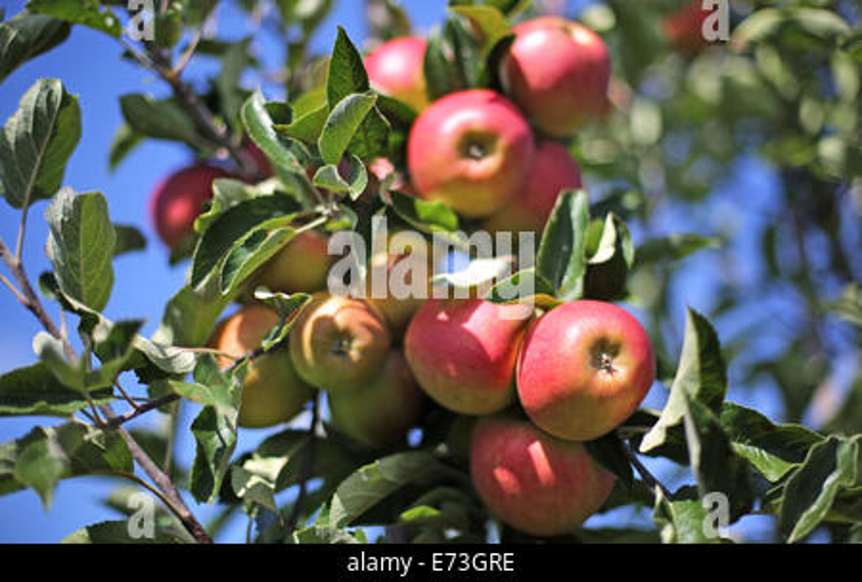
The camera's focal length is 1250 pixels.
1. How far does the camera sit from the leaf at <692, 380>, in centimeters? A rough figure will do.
About 59 centimeters.
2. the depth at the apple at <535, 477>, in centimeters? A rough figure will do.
About 64 centimeters.
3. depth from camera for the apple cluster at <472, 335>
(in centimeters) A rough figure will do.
About 64 centimeters.
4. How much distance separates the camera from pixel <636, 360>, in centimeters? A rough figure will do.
About 62 centimeters.
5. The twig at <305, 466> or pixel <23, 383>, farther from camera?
The twig at <305, 466>.
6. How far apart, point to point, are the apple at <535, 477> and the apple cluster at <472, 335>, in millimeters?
About 79 millimeters.
